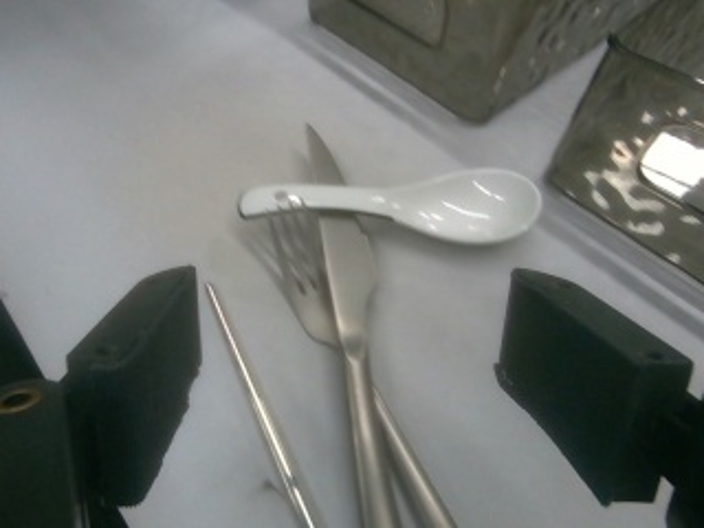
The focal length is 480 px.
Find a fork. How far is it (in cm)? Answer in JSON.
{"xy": [293, 225], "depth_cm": 22.2}
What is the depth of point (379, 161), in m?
0.255
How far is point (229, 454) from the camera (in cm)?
17.8
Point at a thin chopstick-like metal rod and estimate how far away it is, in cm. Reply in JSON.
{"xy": [300, 498], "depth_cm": 16.9}
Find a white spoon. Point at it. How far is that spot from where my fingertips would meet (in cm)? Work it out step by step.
Where the fingertips would meet: pixel (345, 292), depth ≈ 11.2 cm
White spoon: pixel (471, 205), depth ≈ 22.0 cm
Ahead = object depth − fingertip depth = 22.0 − 11.2 = 10.8 cm
Right of the fingertips ≈ 6.7 cm
Down from the fingertips ≈ -3.3 cm
Distance = √(ahead² + right² + down²) = √(10.8² + 6.7² + (-3.3)²) = 13.1 cm
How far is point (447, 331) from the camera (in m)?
0.201
